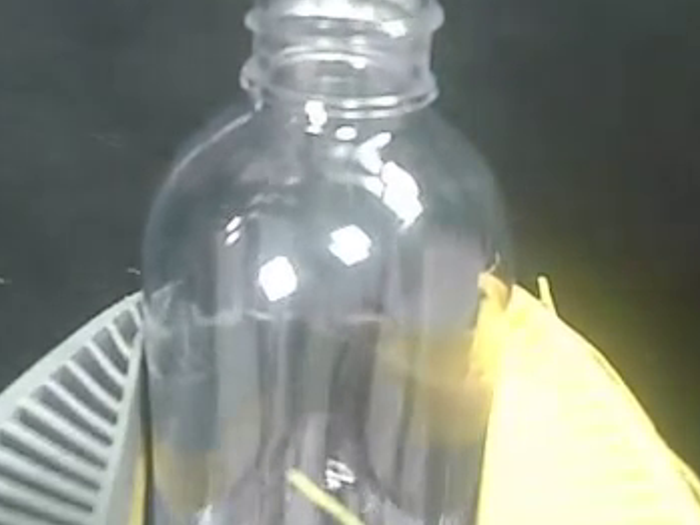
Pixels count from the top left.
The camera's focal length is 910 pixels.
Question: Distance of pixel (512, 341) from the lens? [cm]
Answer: about 11.6 cm

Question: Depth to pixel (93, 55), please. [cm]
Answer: about 17.6 cm

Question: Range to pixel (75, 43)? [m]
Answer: about 0.175 m

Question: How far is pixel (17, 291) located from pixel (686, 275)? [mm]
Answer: about 138 mm

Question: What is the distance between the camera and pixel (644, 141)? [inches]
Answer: about 7.1 in

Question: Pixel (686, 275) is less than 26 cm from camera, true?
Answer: yes

